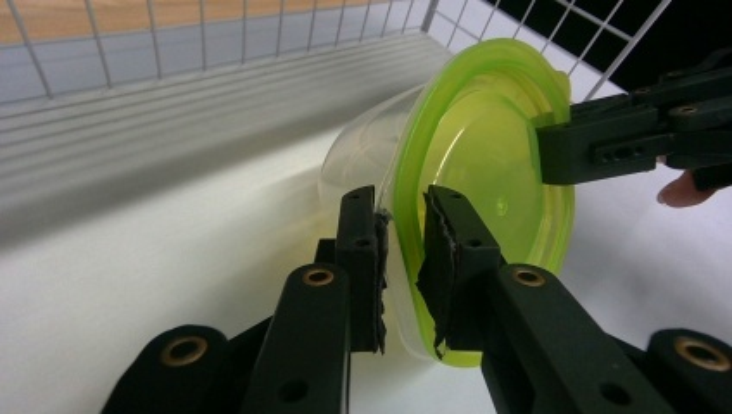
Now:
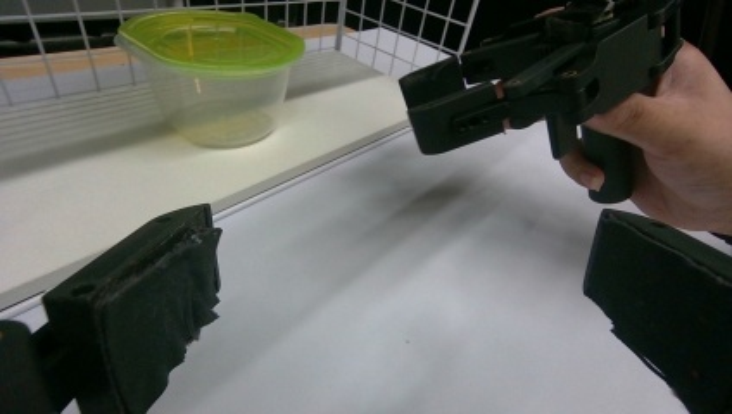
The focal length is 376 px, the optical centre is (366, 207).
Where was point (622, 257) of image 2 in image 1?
on the gripper
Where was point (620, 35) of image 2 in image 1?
out of view
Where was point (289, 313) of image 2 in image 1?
out of view
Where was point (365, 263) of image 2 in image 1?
out of view
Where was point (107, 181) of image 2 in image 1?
[110, 276]
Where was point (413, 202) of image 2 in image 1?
hidden
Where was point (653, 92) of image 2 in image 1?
out of view
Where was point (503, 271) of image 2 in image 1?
out of view
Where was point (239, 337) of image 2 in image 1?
out of view
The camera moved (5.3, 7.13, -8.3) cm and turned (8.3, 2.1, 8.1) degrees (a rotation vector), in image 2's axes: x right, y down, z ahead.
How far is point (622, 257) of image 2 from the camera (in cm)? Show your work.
Match in image 1: it moves with the camera, so can't triangulate
Estimated depth ≈ 8.0 cm
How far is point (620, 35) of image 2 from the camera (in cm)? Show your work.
Match in image 1: out of view, so can't triangulate
Estimated depth ≈ 15.3 cm
